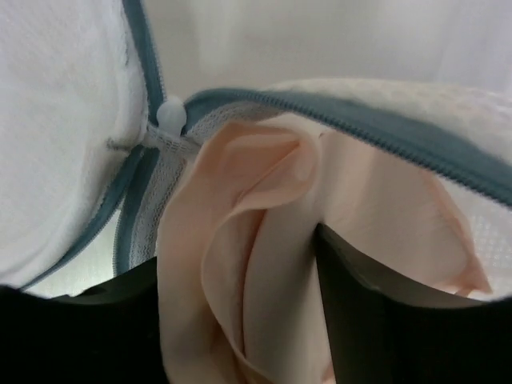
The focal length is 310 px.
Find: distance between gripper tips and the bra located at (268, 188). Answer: 5.1cm
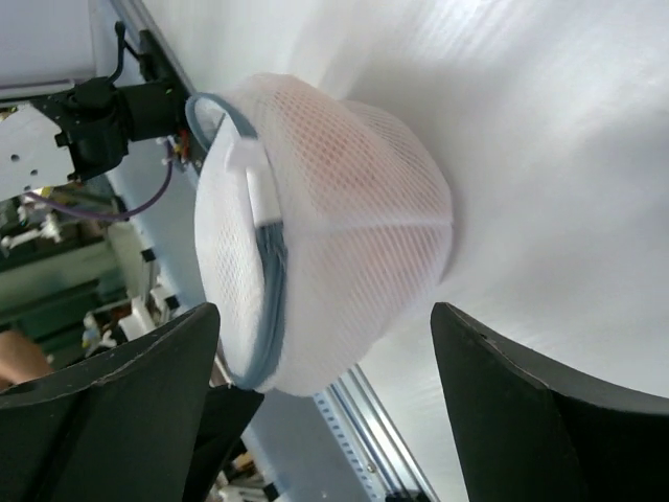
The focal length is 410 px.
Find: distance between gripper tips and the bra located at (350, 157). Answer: 7.0cm
